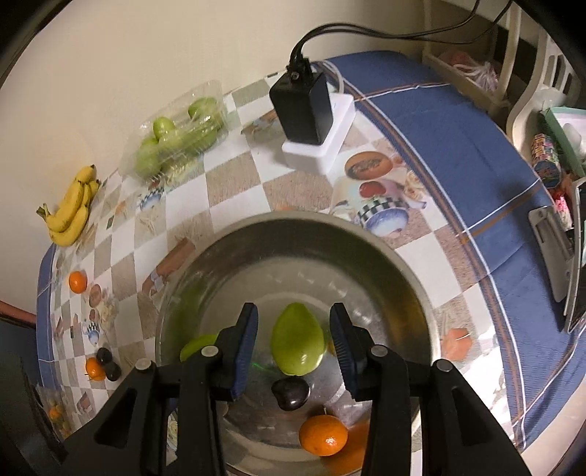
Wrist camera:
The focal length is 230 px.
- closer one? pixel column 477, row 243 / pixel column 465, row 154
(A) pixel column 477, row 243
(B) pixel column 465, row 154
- A
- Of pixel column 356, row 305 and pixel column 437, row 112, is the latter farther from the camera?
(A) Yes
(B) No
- A
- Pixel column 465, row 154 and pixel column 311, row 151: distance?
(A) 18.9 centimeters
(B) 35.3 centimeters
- A
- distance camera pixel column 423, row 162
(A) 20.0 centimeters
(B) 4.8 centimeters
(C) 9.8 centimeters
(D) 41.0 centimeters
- A
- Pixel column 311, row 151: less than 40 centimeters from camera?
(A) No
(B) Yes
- B
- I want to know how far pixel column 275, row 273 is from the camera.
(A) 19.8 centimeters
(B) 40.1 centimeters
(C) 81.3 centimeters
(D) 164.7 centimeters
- A
